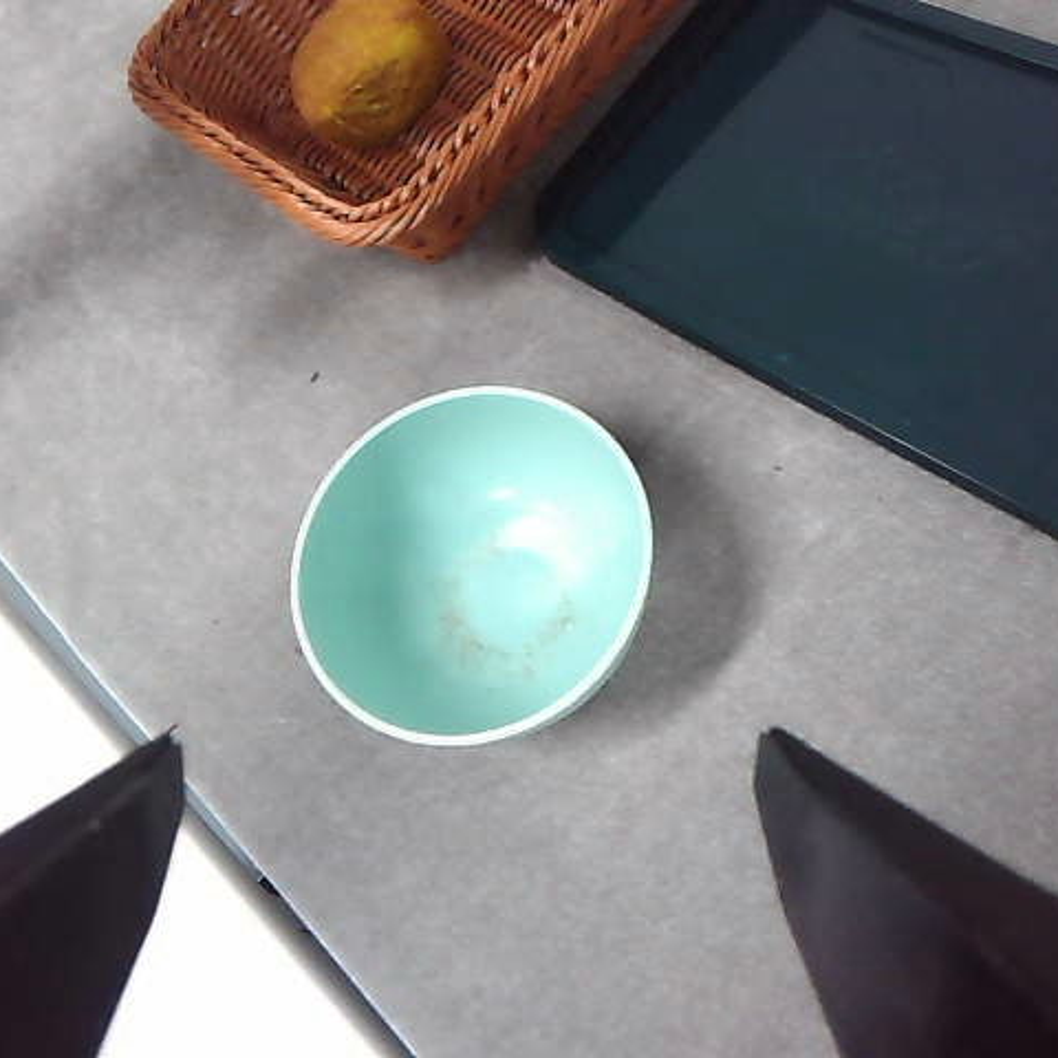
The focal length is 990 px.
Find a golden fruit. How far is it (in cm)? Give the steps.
Location: (371, 67)
Edge pixels: (289, 76), (444, 76)
Size in pixels = 444 - 289 = 155 px
Real size ≈ 6.4 cm
Depth = focal length * real size / size in pixels = 990 * 6.4 / 155 = 40.9 cm
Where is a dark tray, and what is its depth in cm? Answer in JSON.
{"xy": [893, 263], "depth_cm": 35.5}
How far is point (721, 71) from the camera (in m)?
0.411
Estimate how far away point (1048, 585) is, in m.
0.305
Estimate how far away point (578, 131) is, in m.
0.427
